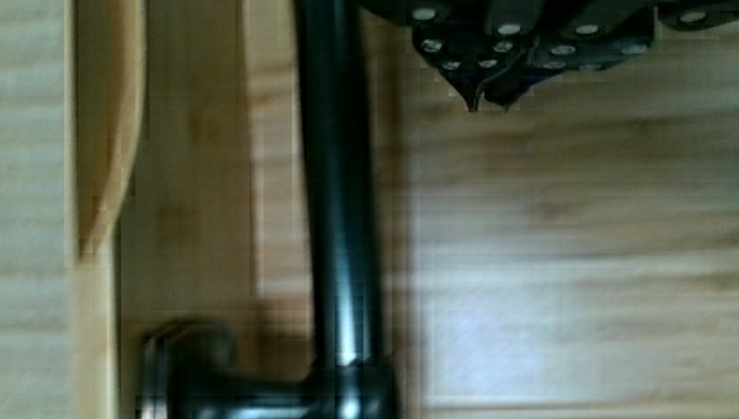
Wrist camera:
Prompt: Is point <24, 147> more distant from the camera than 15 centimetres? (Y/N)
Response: Y

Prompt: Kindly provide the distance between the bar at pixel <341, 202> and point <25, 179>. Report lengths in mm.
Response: 167 millimetres

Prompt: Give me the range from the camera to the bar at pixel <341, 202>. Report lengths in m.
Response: 0.158 metres

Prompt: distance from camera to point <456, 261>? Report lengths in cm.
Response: 20.9 centimetres

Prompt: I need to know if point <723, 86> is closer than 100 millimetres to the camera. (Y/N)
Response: N

